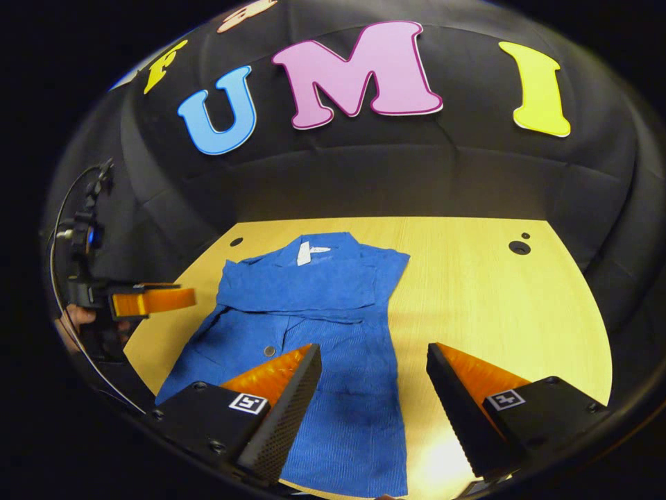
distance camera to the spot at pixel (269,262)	59.1 cm.
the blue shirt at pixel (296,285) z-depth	46.0 cm.
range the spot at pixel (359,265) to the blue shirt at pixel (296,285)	14.2 cm.
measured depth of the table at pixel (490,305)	29.8 cm.
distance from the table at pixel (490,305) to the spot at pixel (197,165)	100.5 cm.
